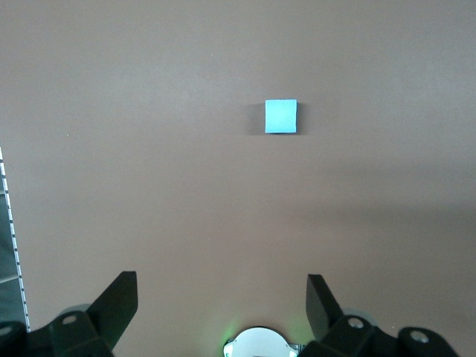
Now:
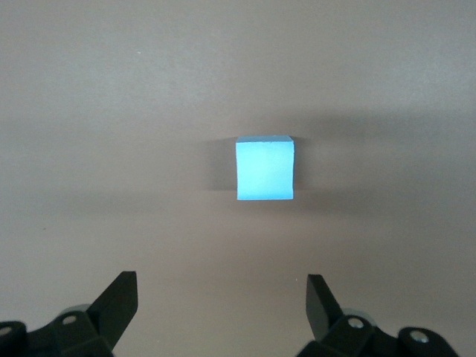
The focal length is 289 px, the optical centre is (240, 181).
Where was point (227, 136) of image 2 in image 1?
[259, 102]
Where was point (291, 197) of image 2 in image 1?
[294, 131]
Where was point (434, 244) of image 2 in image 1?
[386, 170]
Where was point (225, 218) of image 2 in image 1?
[256, 152]
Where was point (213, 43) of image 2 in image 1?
[253, 49]
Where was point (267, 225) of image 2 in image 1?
[281, 157]
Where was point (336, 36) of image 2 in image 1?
[321, 45]
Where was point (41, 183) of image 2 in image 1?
[148, 130]
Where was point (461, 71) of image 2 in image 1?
[393, 64]
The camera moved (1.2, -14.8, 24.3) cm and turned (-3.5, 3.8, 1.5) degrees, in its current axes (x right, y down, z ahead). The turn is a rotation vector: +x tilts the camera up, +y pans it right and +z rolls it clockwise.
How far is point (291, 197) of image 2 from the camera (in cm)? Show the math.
In image 1: (294, 131)
Lens distortion: small
With the camera's turn undone = (294, 131) rotated by (3.5, -3.8, -1.5) degrees = (273, 112)
Shift in y = 112 - 197 = -85 px
Pixels from centre = 112 - 181 = -69 px
Depth = (focal length * move down - pixels from centre * move ahead) / shift = (289 * (-14.8) - (-69) * 24.3) / (-85) = (-4277.2 - (-1676.7)) / (-85) = -2600.5 / (-85) = 30.6 cm
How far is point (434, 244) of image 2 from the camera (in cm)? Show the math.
In image 1: (386, 170)
Lens distortion: small
With the camera's turn undone = (386, 170) rotated by (3.5, -3.8, -1.5) degrees = (363, 149)
Shift in y = 149 - 244 = -95 px
Pixels from centre = 149 - 181 = -32 px
Depth = (focal length * move down - pixels from centre * move ahead) / shift = (289 * (-14.8) - (-32) * 24.3) / (-95) = (-4277.2 - (-777.6)) / (-95) = -3499.6 / (-95) = 36.8 cm
